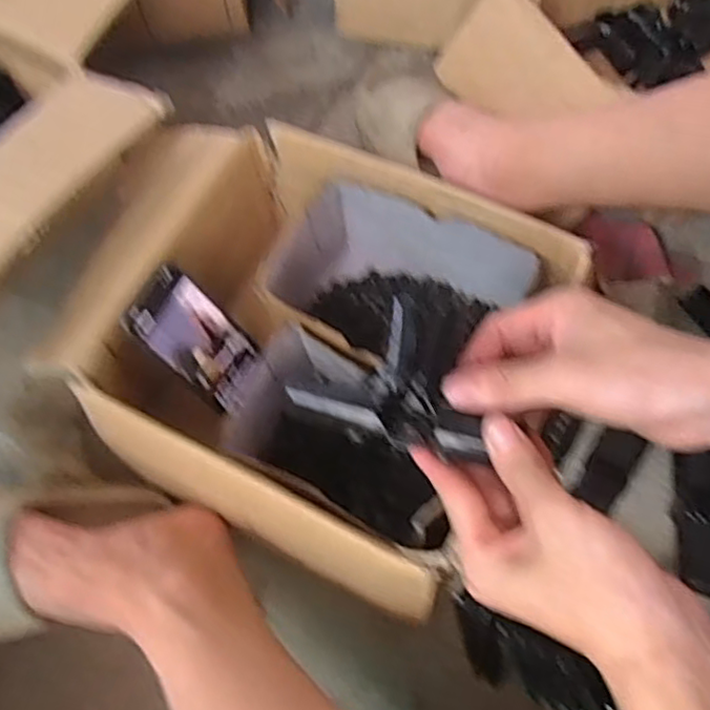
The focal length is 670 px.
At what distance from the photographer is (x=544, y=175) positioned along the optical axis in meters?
0.581

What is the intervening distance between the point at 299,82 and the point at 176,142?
0.870 feet

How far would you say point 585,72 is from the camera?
2.063 ft

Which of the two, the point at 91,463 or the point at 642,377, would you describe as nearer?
the point at 642,377

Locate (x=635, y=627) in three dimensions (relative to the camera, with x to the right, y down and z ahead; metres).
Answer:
(0.116, 0.113, 0.275)

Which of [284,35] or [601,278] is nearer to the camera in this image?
[601,278]

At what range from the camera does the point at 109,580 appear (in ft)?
1.466

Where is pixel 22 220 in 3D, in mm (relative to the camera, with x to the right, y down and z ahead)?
(-271, -110, 543)

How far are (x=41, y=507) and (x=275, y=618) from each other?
20.1cm

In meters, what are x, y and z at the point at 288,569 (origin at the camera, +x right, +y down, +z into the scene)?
(-0.056, 0.180, 0.557)

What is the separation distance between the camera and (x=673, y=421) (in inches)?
12.85

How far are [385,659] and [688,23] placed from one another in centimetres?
79.2

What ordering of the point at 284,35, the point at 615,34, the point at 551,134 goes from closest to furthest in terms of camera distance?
the point at 551,134 → the point at 615,34 → the point at 284,35

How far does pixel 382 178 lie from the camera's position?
1.937 feet

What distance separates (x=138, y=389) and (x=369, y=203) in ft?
0.864

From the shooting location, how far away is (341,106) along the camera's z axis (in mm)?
808

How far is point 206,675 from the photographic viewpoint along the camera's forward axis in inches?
15.90

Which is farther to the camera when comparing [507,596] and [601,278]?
[601,278]

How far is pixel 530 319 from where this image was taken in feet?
1.205

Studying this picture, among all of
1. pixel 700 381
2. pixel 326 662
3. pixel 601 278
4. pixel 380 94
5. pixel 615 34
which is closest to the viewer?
pixel 700 381

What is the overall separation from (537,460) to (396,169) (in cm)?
33.6

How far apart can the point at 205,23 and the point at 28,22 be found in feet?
0.757

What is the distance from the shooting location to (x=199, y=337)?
572 millimetres
